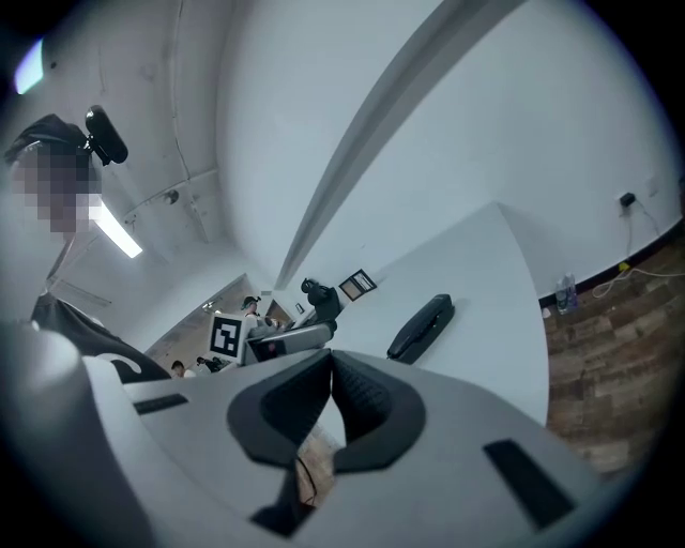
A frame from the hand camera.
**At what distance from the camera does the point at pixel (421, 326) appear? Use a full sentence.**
The point at pixel (421, 326) appears at a camera distance of 29.6 cm.

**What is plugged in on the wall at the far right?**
A black plug or adapter

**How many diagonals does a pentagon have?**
A pentagon has five diagonals.

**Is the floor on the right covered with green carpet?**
No, it looks like wood.

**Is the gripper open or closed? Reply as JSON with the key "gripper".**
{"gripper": "closed"}

